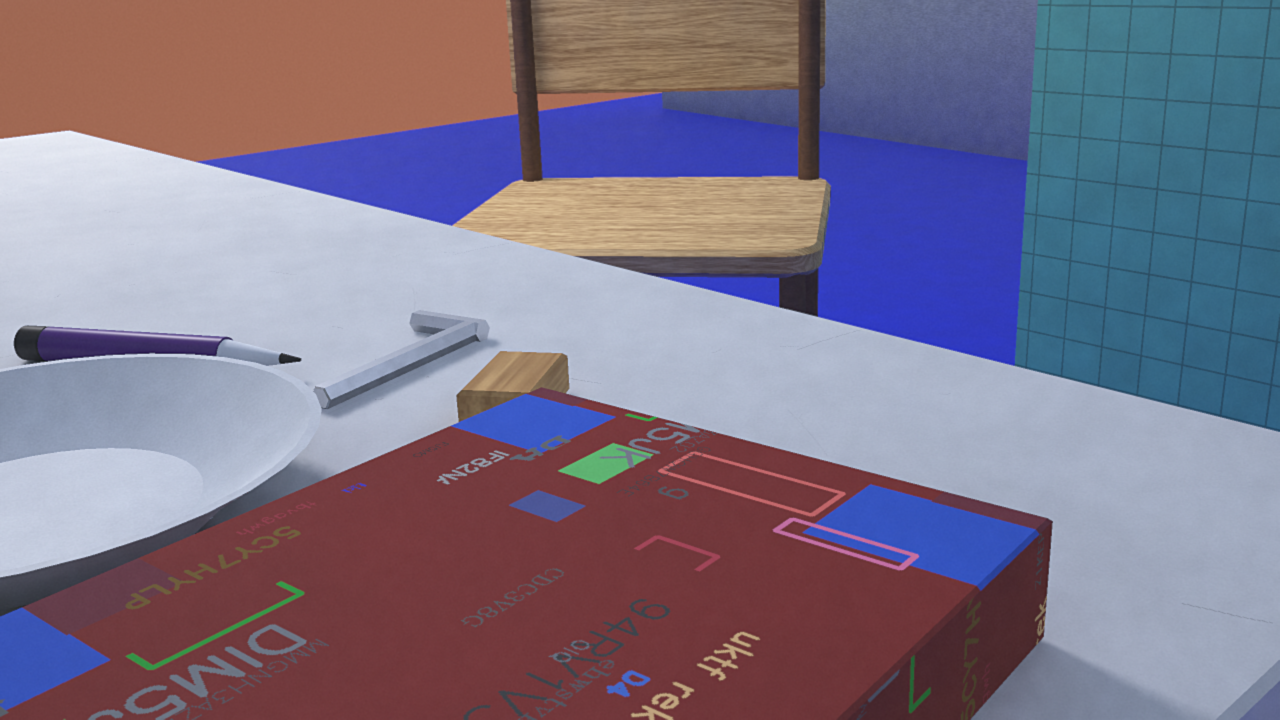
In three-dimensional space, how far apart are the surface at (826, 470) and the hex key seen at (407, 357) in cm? 20.1
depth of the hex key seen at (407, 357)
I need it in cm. 43.0
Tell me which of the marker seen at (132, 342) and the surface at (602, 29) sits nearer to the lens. marker seen at (132, 342)
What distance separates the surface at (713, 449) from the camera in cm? 28.6
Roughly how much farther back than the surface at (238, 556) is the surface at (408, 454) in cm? 4.6
